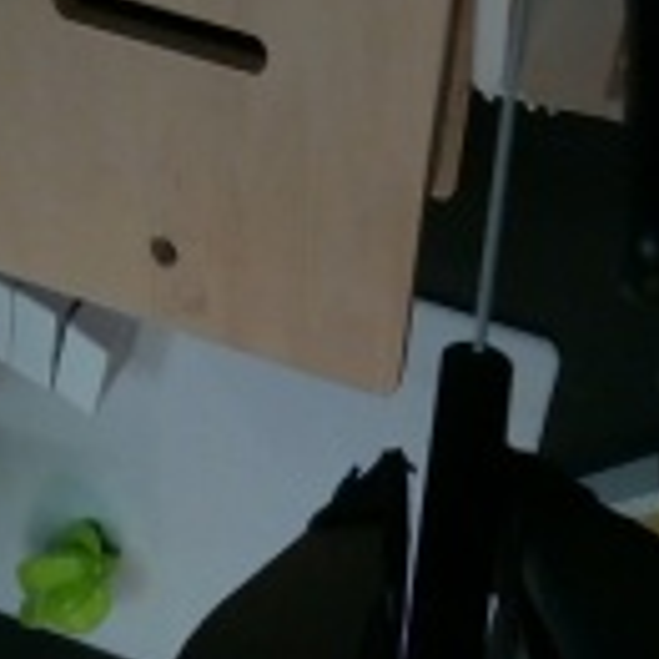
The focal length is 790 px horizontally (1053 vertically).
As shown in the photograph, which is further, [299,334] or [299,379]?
[299,379]

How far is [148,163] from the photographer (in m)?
0.236

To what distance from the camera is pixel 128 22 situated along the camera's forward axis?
8.84 inches

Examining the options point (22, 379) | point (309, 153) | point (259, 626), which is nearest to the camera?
point (259, 626)

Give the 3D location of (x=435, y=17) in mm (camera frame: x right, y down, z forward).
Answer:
(26, -57, 195)

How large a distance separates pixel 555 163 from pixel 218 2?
0.531ft

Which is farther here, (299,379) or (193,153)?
(299,379)

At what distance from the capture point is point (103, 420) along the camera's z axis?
45.0 cm

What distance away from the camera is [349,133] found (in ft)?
0.702

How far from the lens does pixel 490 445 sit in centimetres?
12.3

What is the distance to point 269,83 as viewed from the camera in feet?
0.703

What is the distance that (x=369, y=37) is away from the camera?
20.1 cm

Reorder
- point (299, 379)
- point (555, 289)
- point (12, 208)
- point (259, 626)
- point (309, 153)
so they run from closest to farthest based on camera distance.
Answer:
point (259, 626) → point (309, 153) → point (12, 208) → point (555, 289) → point (299, 379)

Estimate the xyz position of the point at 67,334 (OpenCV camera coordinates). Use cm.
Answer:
(-11.9, 0.2, 37.3)

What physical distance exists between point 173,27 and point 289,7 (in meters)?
0.060

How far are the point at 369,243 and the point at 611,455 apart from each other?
0.198 metres

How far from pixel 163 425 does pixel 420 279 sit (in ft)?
0.535

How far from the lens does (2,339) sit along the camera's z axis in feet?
1.265

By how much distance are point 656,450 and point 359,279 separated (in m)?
0.199

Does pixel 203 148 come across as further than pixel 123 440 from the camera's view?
No

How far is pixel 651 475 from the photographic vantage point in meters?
0.353

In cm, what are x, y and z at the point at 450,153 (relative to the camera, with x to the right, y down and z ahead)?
(4.8, -5.2, 31.5)

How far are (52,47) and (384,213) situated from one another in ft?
0.321
